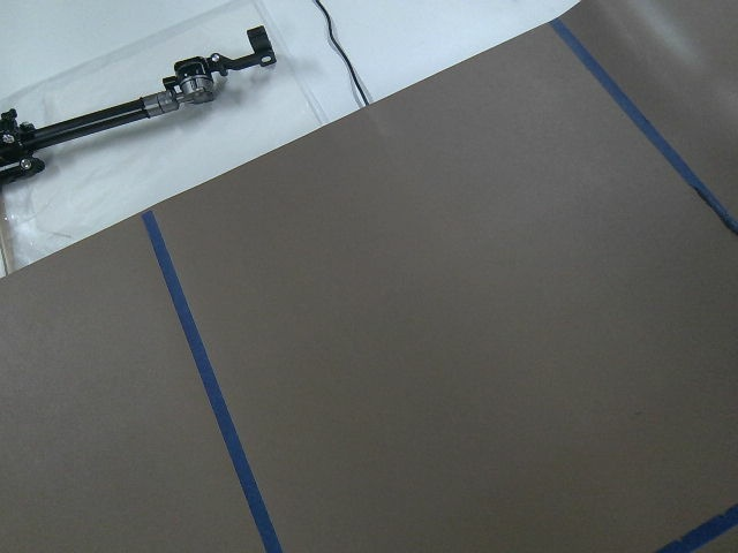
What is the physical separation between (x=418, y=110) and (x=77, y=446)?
38.0 centimetres

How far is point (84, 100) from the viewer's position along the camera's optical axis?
0.627 meters

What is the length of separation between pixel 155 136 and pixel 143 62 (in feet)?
0.356

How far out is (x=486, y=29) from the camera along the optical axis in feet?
2.039

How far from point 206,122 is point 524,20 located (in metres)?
0.383

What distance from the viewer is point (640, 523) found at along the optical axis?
343 millimetres

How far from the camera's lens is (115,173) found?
0.591 m

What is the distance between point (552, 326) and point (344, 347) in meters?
0.154

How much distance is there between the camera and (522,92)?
46.5 centimetres

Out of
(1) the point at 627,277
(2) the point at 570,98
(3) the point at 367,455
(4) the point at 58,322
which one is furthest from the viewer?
(2) the point at 570,98

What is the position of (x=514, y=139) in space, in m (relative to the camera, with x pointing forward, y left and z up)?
(0.450, -0.122, 0.117)

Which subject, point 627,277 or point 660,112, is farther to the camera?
point 660,112

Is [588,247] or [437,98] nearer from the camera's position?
[588,247]

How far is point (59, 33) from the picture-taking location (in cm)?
66.7

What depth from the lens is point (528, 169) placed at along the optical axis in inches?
17.27

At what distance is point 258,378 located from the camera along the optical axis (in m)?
0.398

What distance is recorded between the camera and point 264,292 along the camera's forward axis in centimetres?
42.2

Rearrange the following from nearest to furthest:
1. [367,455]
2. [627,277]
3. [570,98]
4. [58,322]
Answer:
[367,455]
[627,277]
[58,322]
[570,98]

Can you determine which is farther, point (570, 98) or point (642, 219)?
point (570, 98)

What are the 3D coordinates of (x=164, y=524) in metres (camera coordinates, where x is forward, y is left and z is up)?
(0.368, 0.141, -0.169)

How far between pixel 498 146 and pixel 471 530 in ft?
0.969

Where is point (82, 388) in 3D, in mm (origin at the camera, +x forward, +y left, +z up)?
(407, 218, -83)

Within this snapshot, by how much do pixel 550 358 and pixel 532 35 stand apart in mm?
297
